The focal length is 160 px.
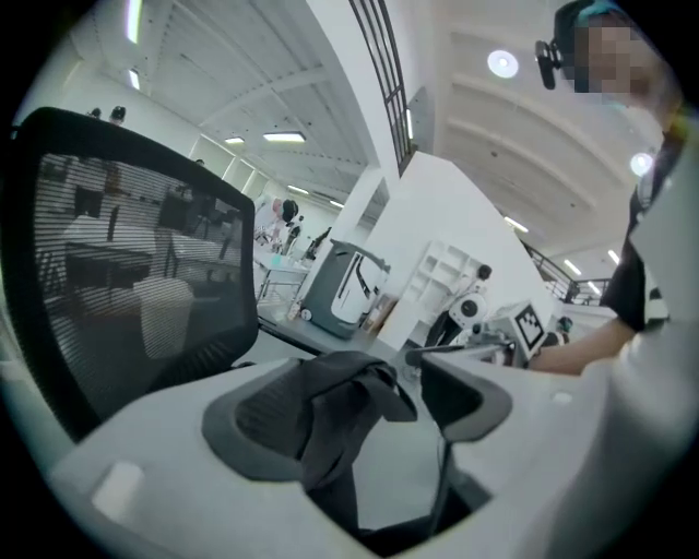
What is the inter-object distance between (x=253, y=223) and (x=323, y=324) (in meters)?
1.68

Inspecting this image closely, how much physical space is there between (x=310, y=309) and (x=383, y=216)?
238.0 centimetres

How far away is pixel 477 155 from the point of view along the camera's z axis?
4190mm

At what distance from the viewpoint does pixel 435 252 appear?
275.9 cm

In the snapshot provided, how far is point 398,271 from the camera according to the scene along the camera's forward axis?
299.9cm

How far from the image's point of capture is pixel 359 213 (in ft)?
8.27

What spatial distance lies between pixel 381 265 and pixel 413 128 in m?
4.88

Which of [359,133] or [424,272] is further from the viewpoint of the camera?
[424,272]

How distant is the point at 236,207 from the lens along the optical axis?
330 mm

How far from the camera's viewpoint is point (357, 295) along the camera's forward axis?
1961 millimetres

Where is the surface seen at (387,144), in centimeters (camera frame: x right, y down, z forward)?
(44.8, -203.5, 210.4)

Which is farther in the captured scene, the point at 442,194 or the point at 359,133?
the point at 442,194

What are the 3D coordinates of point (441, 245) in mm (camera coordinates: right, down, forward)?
(1506, -578, 2745)

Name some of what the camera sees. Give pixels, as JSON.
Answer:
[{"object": "bag strap", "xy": [339, 411]}]

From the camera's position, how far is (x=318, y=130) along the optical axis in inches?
91.56

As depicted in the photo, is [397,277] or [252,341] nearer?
[252,341]

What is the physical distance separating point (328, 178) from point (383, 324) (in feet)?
14.17

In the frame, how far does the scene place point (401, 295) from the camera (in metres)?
2.91
